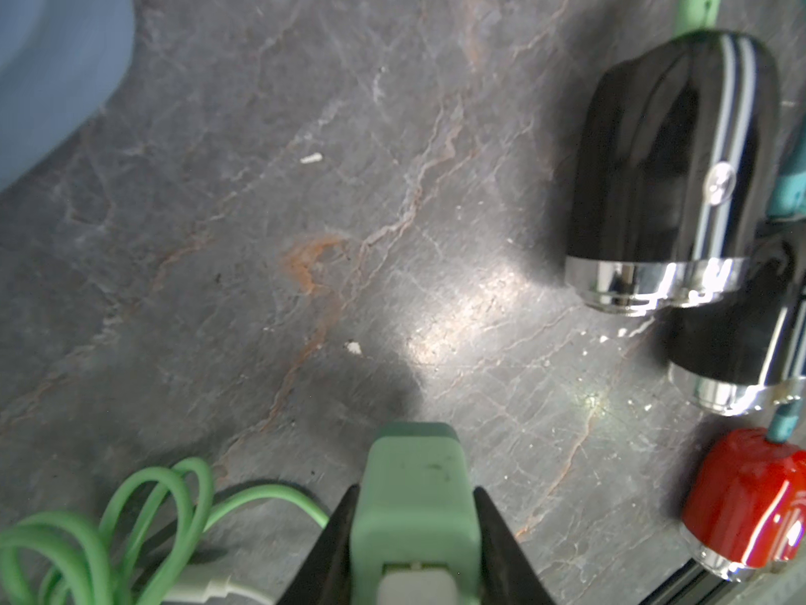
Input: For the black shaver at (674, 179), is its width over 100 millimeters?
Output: no
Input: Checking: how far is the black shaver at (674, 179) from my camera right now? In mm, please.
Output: approximately 86 millimeters
